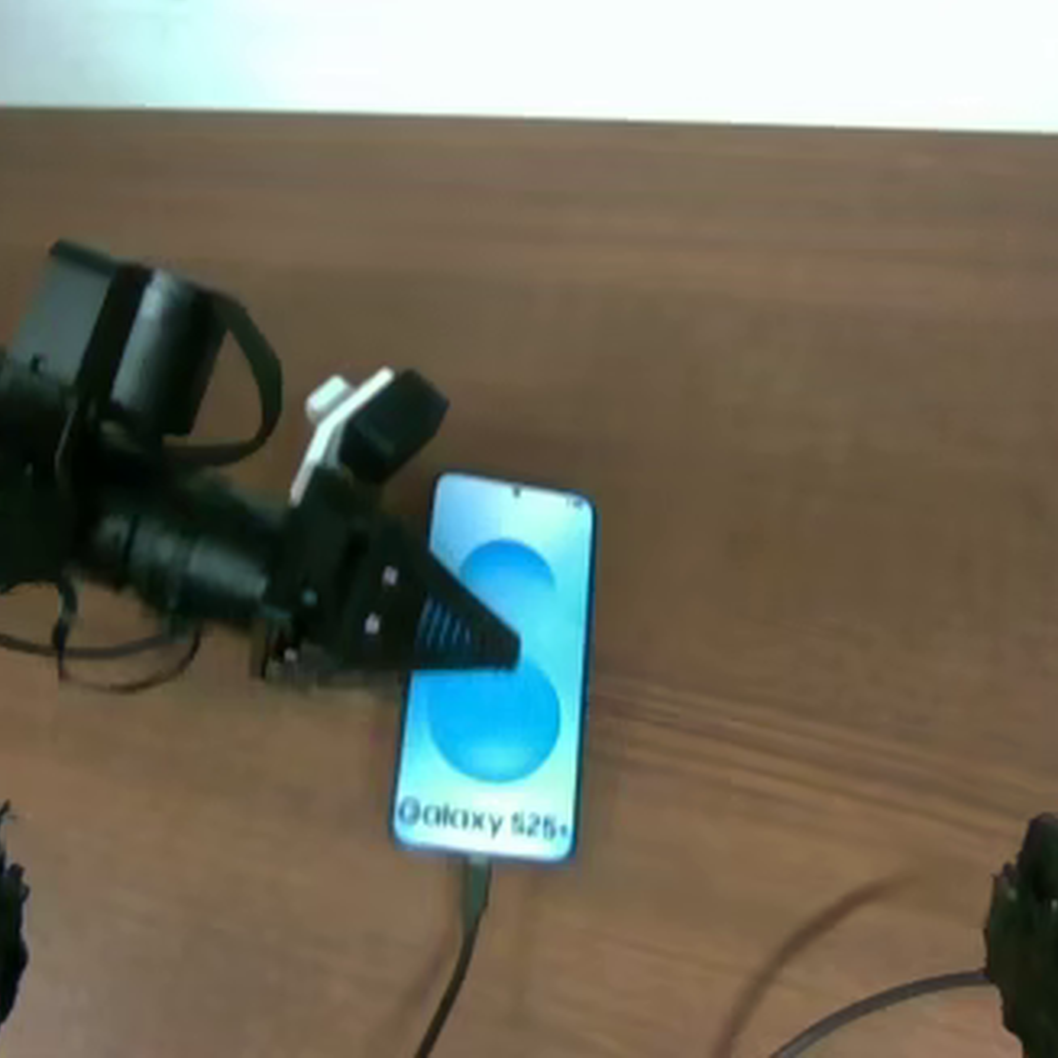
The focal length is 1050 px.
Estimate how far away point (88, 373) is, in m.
0.358
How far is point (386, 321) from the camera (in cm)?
61.8
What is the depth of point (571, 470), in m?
0.532
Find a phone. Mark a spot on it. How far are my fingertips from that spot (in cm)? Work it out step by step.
Where the fingertips would meet: at (513, 858), depth ~ 9.5 cm
Phone: at (493, 719), depth ~ 42.0 cm
Ahead = object depth - fingertip depth = 42.0 - 9.5 = 32.5 cm
Right of the fingertips ~ -0.9 cm
Down from the fingertips ~ 6.4 cm
Straight-line distance = sqrt(ahead**2 + right**2 + down**2) = sqrt(32.5**2 + (-0.9)**2 + 6.4**2) = 33.1 cm
